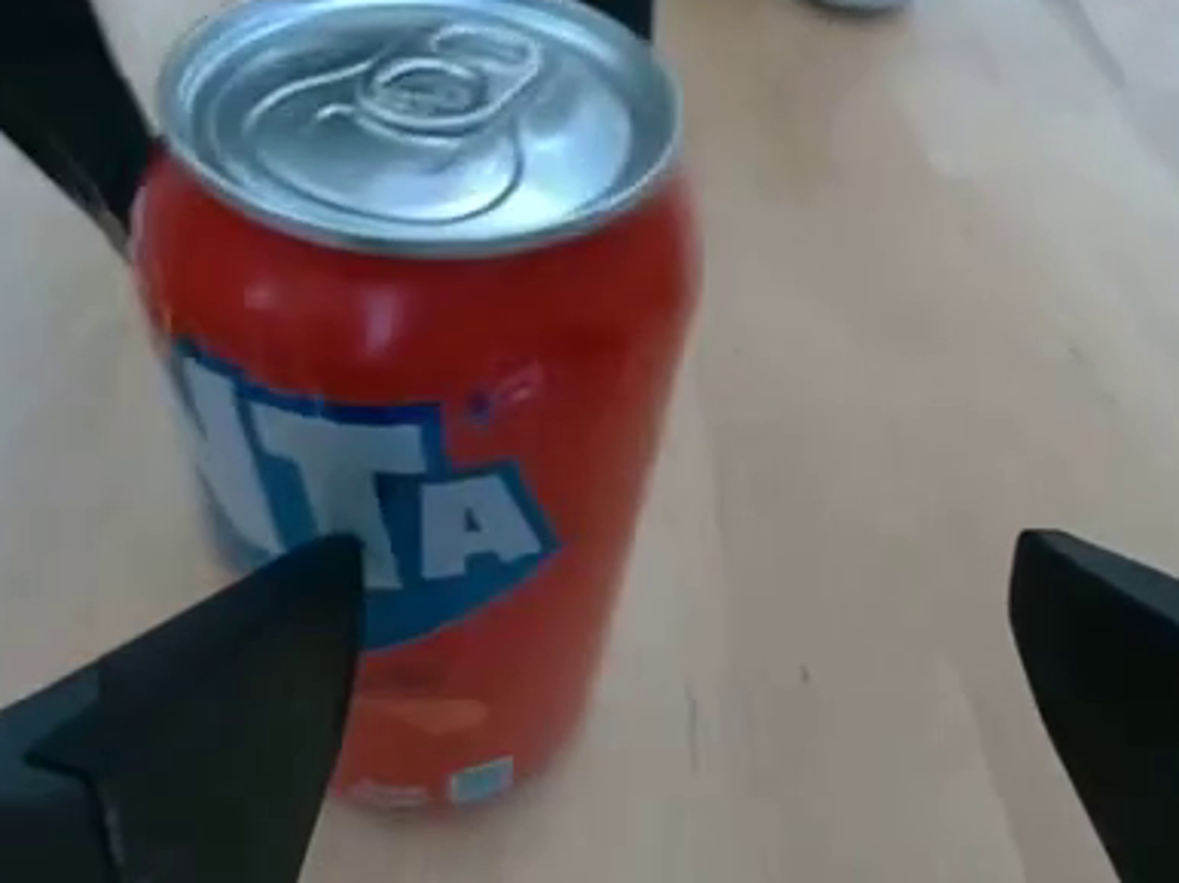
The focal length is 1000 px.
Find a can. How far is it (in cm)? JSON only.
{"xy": [413, 233], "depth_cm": 9.5}
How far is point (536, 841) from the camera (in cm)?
17.3
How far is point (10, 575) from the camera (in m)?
0.197
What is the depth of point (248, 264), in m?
0.098
